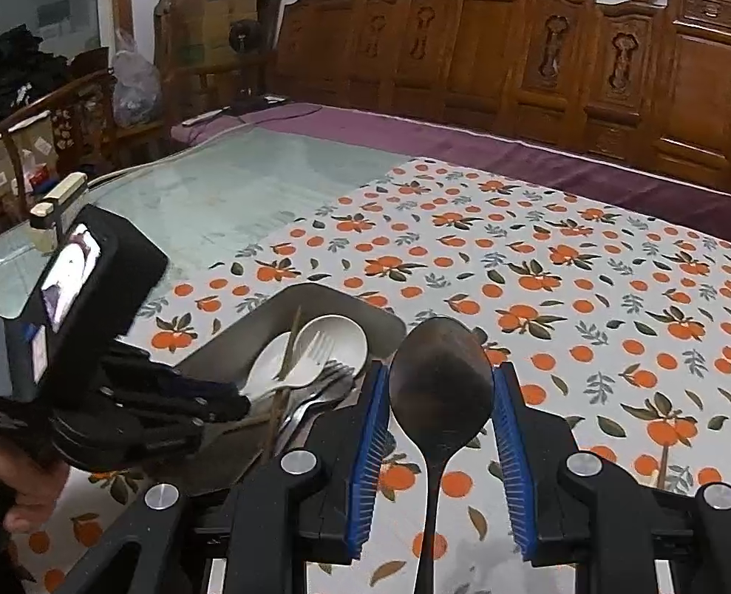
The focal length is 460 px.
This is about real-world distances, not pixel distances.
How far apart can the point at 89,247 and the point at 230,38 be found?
1886 mm

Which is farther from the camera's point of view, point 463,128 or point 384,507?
point 463,128

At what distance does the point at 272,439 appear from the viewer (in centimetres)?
30.7

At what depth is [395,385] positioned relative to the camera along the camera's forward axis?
11.7cm

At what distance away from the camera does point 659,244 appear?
50.3cm

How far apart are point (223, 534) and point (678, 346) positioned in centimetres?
42.5

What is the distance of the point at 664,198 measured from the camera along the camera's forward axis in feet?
2.848

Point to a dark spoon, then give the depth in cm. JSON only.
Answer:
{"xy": [438, 393], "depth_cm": 11.1}

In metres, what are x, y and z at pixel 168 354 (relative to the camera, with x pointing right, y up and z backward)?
(-0.187, -0.055, -0.402)

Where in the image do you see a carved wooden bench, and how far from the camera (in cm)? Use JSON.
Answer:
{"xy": [590, 60], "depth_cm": 106.0}

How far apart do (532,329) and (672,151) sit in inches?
38.46

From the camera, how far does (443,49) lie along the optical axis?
53.62 inches

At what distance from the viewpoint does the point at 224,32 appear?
1.737 meters

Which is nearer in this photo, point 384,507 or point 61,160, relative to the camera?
point 384,507

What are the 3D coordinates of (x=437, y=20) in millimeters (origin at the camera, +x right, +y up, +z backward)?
(216, 949, -1344)

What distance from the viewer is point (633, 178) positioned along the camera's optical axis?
968 millimetres

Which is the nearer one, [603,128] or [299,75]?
[603,128]

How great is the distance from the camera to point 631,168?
1.028 m

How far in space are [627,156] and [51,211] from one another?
4.387 feet

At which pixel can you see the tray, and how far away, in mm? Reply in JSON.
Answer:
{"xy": [325, 303], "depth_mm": 382}
